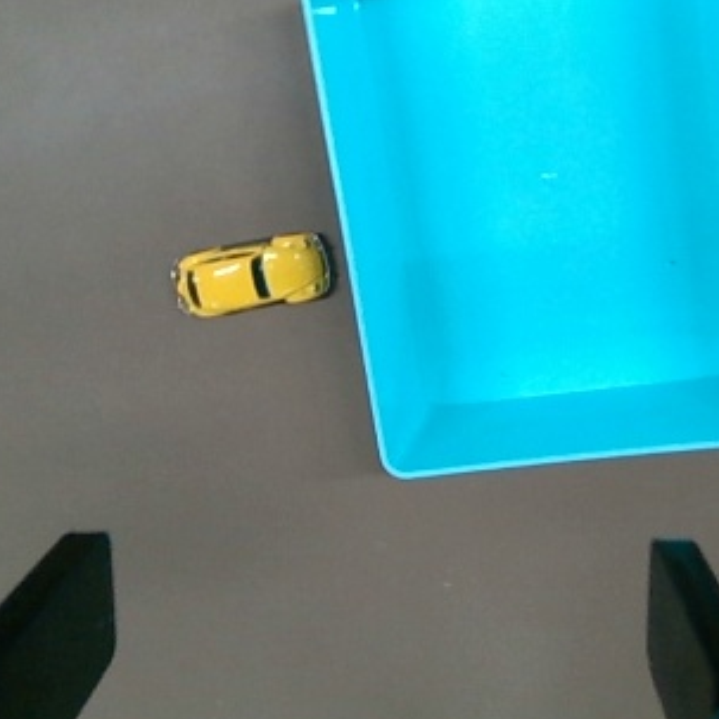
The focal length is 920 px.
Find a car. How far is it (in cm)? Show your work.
Pixel: (252, 278)
Endpoints: (177, 288), (331, 262)
Apparent size = sqrt((331 - 177)**2 + (288 - 262)**2) = 156 px
Physical size ~ 10.7 cm
Distance = focal length * physical size / apparent size = 920 * 10.7 / 156 = 63.1 cm
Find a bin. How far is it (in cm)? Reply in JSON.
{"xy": [338, 176], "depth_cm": 53.5}
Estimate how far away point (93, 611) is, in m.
0.143
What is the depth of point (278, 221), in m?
0.642
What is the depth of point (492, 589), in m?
0.655
